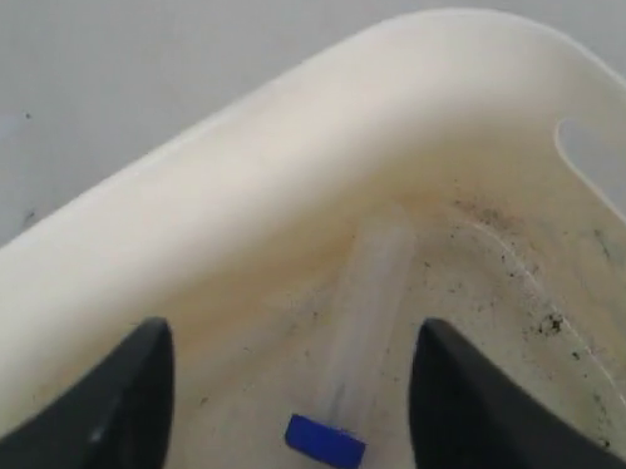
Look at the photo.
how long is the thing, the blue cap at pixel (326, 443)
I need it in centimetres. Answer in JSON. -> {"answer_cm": 3.7}
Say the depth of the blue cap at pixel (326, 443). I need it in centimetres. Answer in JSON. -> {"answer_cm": 27.9}
